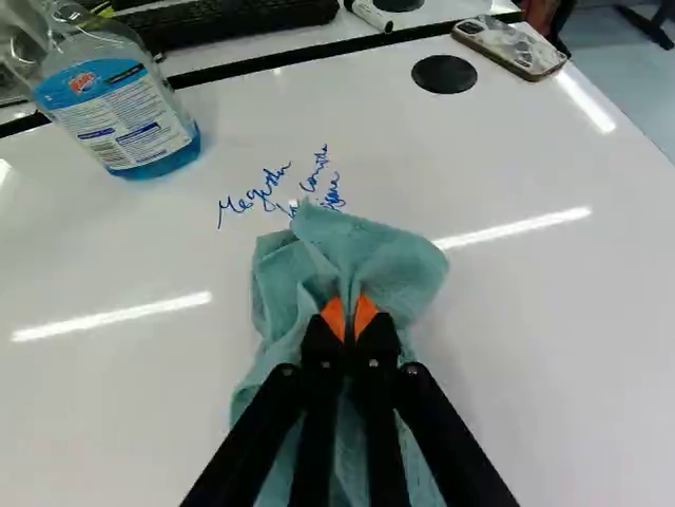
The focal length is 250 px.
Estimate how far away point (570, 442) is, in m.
0.175
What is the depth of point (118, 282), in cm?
24.4
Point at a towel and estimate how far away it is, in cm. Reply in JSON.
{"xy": [369, 254], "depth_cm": 17.6}
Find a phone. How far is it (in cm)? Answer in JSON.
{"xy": [510, 48], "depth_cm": 35.4}
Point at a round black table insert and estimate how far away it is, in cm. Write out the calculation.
Location: (445, 75)
Endpoints: (411, 74), (477, 74)
Span in the image = 477 - 411 = 66 px
Actual span ≈ 9.1 cm
Distance from the camera = focal length * actual span / span in the image = 250 * 9.1 / 66 = 34.5 cm
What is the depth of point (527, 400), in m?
0.188
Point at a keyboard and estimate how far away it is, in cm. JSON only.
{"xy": [231, 22], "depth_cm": 39.1}
